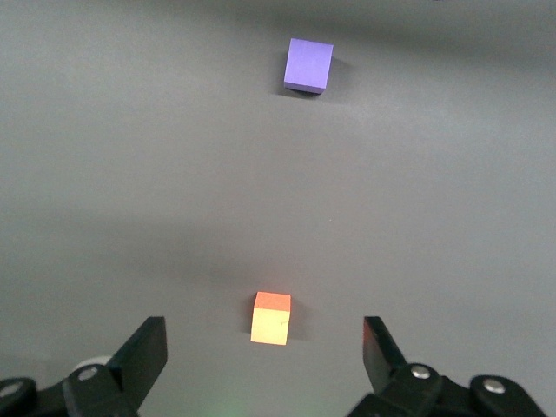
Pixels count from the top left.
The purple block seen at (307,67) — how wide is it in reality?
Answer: Approximately 6.2 cm.
